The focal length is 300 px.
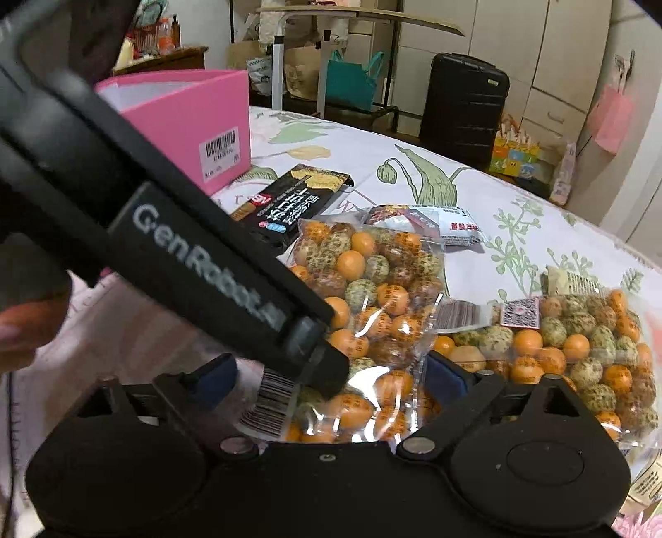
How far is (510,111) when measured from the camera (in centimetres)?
115.8

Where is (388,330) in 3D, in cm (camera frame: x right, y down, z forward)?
(2.8, 2.0, 14.1)

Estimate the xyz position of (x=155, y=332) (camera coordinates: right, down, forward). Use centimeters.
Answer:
(-10.4, 2.7, 16.4)

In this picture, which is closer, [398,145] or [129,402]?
[129,402]

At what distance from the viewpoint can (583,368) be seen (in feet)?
0.338

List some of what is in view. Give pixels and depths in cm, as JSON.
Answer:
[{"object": "small white-and-dark packet", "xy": [421, 219], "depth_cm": 20.0}, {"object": "black cracker pack", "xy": [289, 203], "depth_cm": 23.6}, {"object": "open pink box", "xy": [186, 123], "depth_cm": 19.4}]

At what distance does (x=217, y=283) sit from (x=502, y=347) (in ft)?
0.417

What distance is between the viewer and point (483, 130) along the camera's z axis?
1133mm

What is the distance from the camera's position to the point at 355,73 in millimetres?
1130

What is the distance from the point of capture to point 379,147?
1.160ft

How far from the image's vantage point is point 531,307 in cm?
13.6

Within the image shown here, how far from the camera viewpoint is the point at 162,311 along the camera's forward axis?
0.174 meters

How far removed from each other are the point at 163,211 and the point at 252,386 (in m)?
0.104

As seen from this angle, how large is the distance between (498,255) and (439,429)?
0.675 feet

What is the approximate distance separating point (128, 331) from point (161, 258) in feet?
0.439

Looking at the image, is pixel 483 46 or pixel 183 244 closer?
pixel 183 244

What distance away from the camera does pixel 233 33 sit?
1.281 meters

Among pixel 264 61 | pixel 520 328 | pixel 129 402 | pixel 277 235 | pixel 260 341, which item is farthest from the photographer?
pixel 264 61
